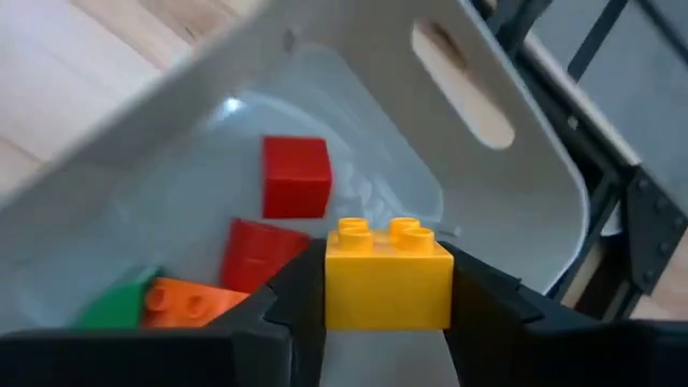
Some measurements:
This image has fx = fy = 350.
**Question:** Which one is farther, camera-wise: the short yellow brick at 388,282 or the surface at 253,153?
**Answer:** The surface at 253,153.

**Question:** Quick one: depth of the surface at 635,192? (in centimeters)
**Answer:** Roughly 22.6 centimetres.

**Question:** Determine the distance from the short yellow brick at 388,282 to the surface at 633,148. (in centimeters)
**Answer:** Roughly 25.8 centimetres.

**Question:** Find the real distance, not the image one, between the surface at 123,272 and the surface at 635,192. (in centimeters)
**Answer:** Roughly 30.0 centimetres.

**Question:** Estimate the distance between the camera and the surface at 518,92. (in centimeters)
**Answer:** Roughly 12.2 centimetres.

